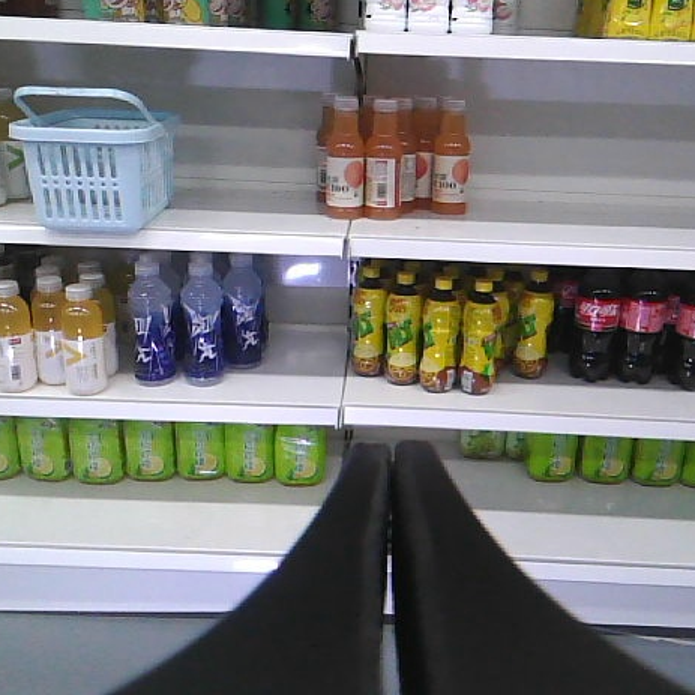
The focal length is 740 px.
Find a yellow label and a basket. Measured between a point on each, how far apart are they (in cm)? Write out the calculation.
Yellow label: pixel (673, 20), depth ≈ 112.5 cm
Basket: pixel (99, 165), depth ≈ 107.3 cm
Difference across the image ≈ 87.6 cm
Depth difference = 112.5 - 107.3 = 5.2 cm
Straight-line distance = √(difference across the image² + depth difference²) = √(87.6² + 5.2²) = 87.8 cm
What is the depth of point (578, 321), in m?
1.178
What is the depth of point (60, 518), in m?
1.357
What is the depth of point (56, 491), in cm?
142.7
